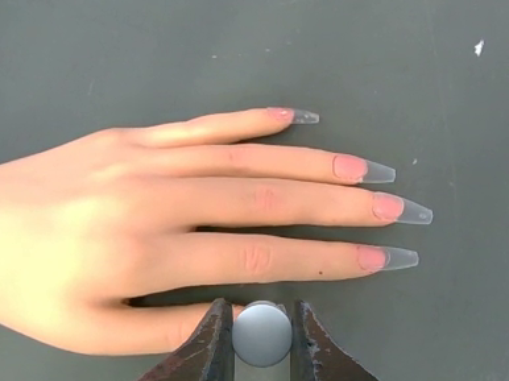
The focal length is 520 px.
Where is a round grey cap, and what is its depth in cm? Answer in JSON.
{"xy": [263, 334], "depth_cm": 11.5}
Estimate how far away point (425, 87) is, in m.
0.200
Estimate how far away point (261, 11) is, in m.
0.220
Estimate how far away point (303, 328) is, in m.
0.117
